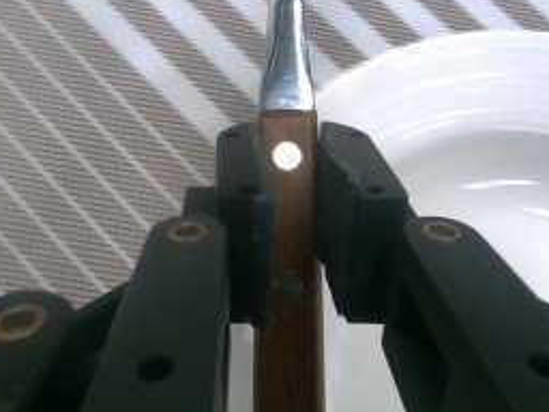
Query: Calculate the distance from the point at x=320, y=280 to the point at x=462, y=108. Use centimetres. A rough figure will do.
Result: 8 centimetres.
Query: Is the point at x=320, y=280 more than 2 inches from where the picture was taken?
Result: Yep.
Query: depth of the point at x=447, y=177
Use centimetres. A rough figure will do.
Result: 16 centimetres.
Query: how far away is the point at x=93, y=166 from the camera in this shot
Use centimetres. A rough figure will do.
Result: 16 centimetres.
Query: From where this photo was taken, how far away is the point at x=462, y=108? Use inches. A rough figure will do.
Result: 6 inches.
